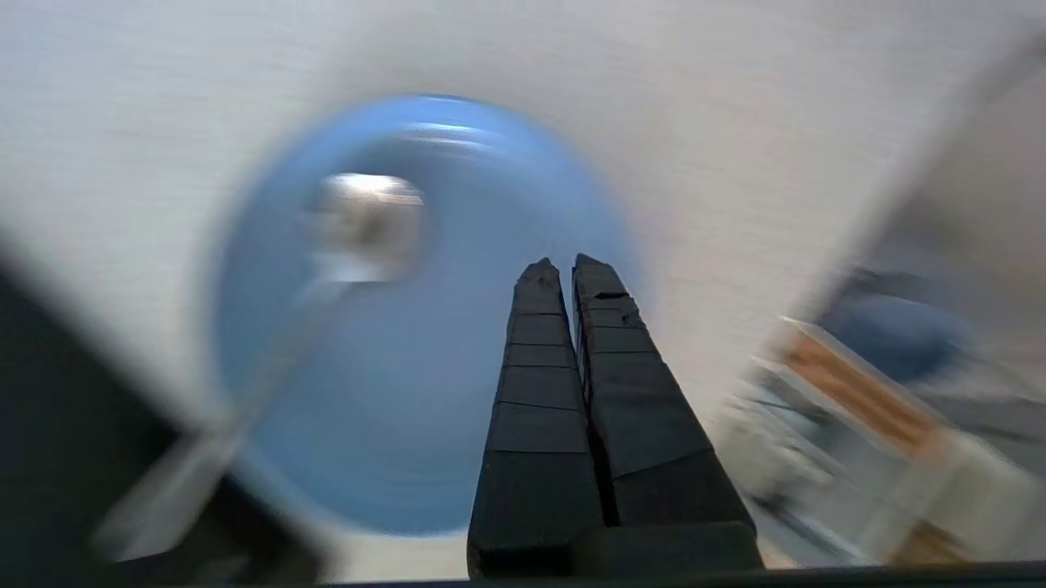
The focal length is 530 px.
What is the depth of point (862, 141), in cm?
25.6
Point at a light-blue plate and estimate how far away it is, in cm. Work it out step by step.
Location: (361, 454)
Edges: (257, 493), (532, 123)
Size in the image = sqrt((532 - 257)^2 + (493 - 123)^2) = 461 px
True size ≈ 21.7 cm
Depth = focal length * true size / size in the image = 530 * 21.7 / 461 = 24.9 cm
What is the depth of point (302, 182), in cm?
25.9
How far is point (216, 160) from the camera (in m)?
0.279
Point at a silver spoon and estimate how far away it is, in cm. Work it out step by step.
Location: (368, 219)
Edges: (151, 555), (397, 178)
Size in the image = sqrt((397 - 151)^2 + (555 - 178)^2) = 450 px
True size ≈ 21.5 cm
Depth = focal length * true size / size in the image = 530 * 21.5 / 450 = 25.3 cm
